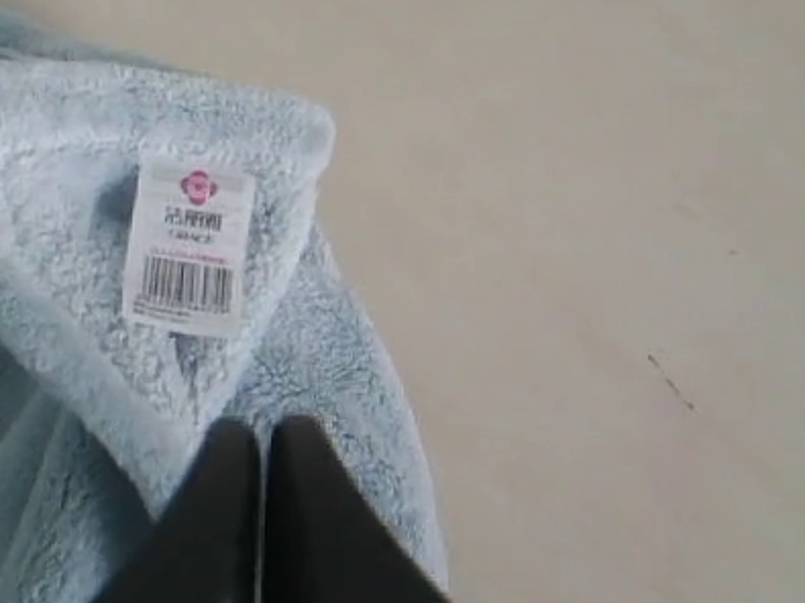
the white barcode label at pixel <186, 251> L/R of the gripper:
Left.
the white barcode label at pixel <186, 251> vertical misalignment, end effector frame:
Down 1 in.
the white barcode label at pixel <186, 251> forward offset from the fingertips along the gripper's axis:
5 in.
